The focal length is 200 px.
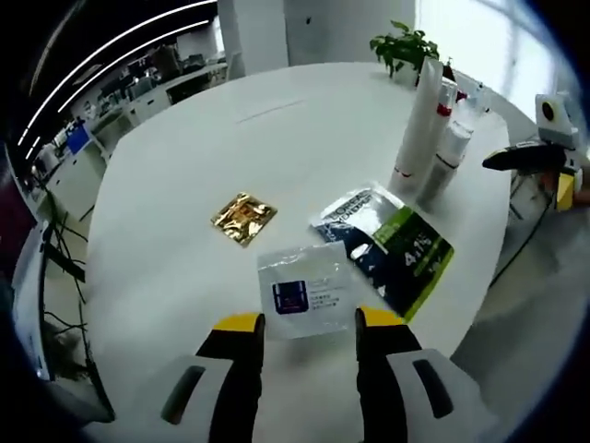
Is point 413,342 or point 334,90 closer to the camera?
point 413,342

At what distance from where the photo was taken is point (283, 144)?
13.36 inches

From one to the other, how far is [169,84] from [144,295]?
2.715m

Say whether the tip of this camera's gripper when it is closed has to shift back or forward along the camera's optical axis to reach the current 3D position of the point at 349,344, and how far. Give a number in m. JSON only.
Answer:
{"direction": "forward", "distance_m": 0.027}

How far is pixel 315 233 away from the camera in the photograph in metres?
0.225

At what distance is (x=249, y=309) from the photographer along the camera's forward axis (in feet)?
0.583

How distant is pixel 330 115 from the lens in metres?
0.409

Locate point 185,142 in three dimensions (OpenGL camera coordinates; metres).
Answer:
(-0.279, 0.193, -0.394)

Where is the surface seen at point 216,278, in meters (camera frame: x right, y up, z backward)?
(-0.093, -0.063, -0.198)

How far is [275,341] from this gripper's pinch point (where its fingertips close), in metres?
0.074

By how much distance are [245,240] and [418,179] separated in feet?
0.798

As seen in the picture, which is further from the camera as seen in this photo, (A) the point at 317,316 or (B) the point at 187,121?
(B) the point at 187,121

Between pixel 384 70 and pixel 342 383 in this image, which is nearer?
pixel 342 383

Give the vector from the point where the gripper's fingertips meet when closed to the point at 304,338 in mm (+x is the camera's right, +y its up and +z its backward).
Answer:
(7, -58, -35)

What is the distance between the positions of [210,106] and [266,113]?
0.274m

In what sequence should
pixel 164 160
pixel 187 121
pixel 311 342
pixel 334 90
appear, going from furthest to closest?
pixel 334 90 → pixel 187 121 → pixel 164 160 → pixel 311 342

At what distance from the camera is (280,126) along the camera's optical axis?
0.383 metres

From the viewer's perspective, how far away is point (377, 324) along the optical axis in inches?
3.27

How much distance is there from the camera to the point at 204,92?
70.7cm

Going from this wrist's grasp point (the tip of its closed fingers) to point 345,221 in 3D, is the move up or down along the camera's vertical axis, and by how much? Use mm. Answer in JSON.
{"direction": "up", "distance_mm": 50}

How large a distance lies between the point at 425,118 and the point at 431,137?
1.40 inches

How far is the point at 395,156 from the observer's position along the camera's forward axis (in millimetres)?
308

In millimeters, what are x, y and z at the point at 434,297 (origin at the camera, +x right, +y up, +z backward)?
(149, -84, -166)

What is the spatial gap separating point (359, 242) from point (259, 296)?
0.122m

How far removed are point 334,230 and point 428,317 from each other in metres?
0.149

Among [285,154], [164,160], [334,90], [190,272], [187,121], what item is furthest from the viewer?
[334,90]

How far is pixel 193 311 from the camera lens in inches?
6.89
